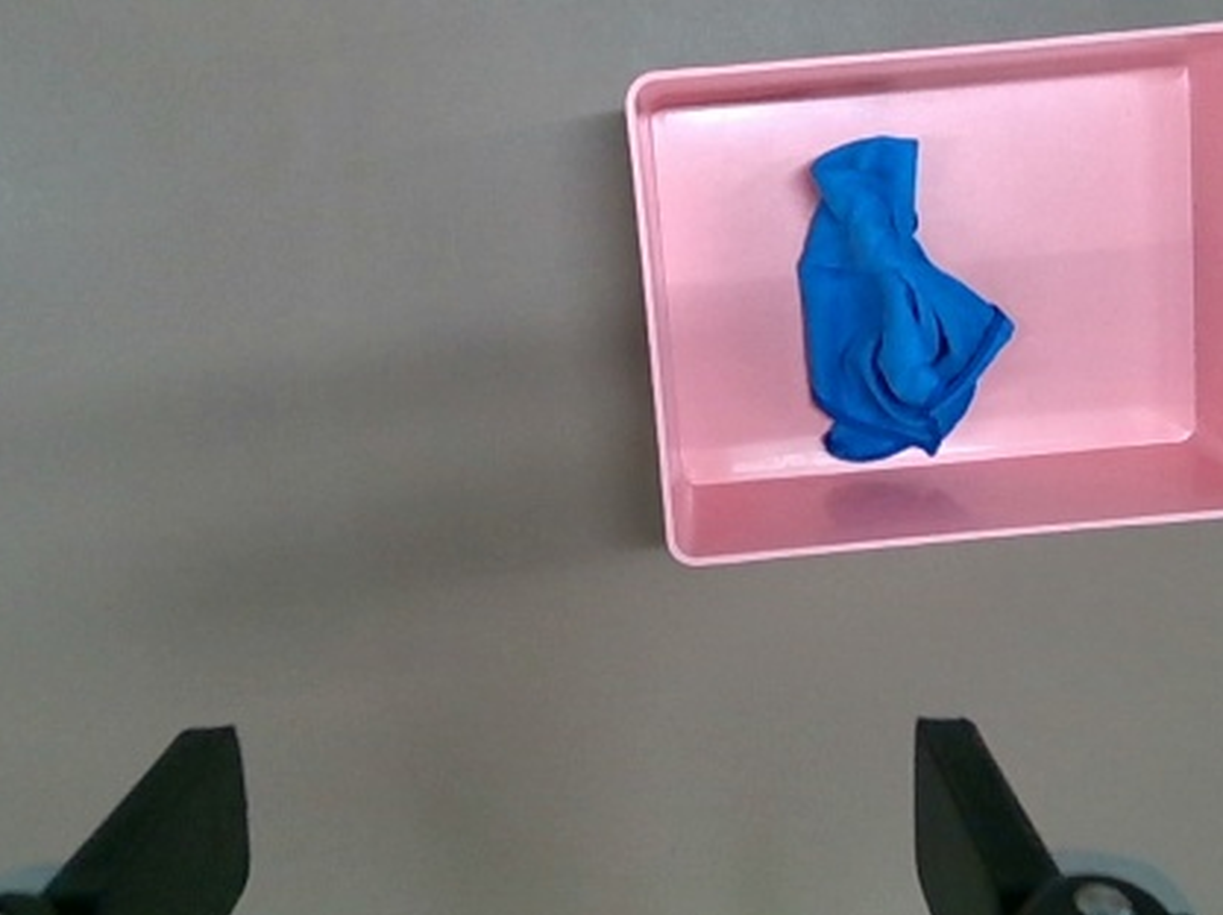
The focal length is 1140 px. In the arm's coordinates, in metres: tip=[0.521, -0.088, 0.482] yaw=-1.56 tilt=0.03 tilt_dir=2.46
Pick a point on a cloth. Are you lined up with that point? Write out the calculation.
Cloth: pixel (890, 306)
Going straight down, the gripper lands at: (644, 318)
Gap right in the image ≈ 0.126 m
Gap up in the image ≈ 0.013 m
Image right, in the arm's axes = (cos(yaw), sin(yaw)) = (cos(-1.56), sin(-1.56)) = (0.011, -1.000)
Image up, in the arm's axes = (-sin(yaw), cos(yaw)) = (1.000, 0.011)
Move = gap right × image right + gap up × image up = 0.126 × (0.011, -1.000) + 0.013 × (1.000, 0.011) = (0.014, -0.126) m
Target = tip + move = (0.521, -0.088) + (0.014, -0.126) = (0.535, -0.214) m
Distance to move = √(0.014² + (-0.126)²) = 0.127 m
Lined up (within 0.02 m)? 0.127 ≥ 0.02, so no
